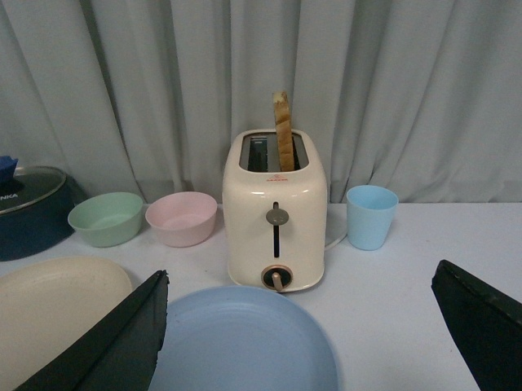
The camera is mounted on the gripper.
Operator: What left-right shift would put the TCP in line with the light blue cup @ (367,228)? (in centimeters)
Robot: Right by 14.8 cm.
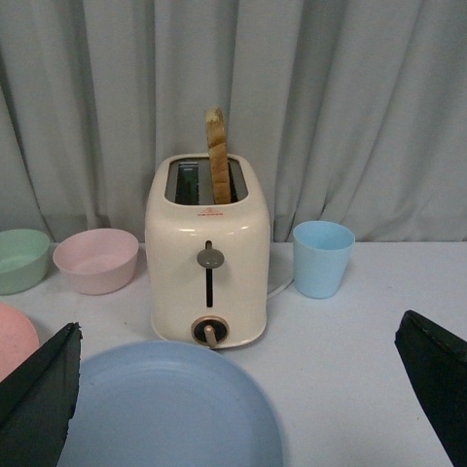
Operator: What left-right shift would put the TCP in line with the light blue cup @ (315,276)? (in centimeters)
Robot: Right by 14.6 cm.
